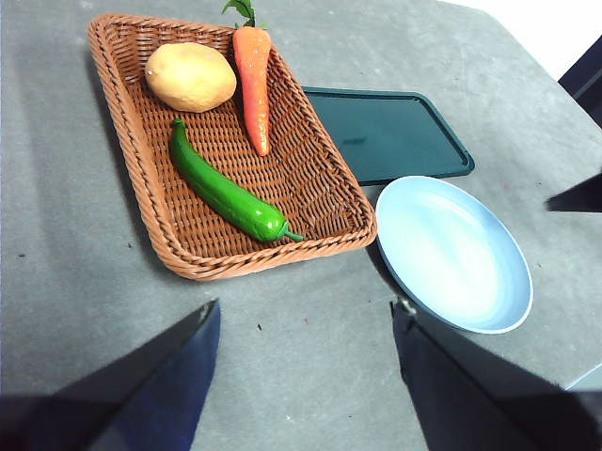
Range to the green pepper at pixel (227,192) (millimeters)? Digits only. 357
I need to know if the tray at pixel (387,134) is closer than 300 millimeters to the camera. No.
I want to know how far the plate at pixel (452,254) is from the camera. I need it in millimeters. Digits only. 490
